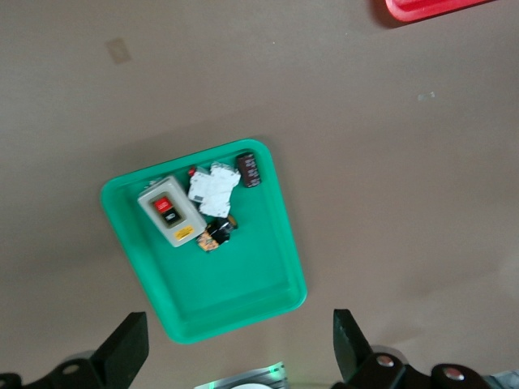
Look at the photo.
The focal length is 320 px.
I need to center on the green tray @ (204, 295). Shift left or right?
Left, as far as I can tell.
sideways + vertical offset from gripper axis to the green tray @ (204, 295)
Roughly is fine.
It's 10 cm left and 15 cm down.
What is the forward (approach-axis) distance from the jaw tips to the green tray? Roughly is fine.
Looks like 40 cm.
